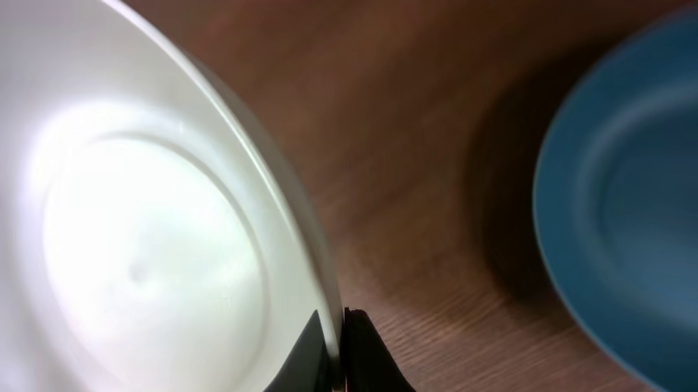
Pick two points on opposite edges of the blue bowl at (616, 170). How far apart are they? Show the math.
True size ≈ 16.6 cm
Edge pixels: (615, 50), (615, 358)
Apparent size = 358 - 50 = 308 px
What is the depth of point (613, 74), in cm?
20.5
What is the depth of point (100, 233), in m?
0.140
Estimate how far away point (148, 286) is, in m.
0.139
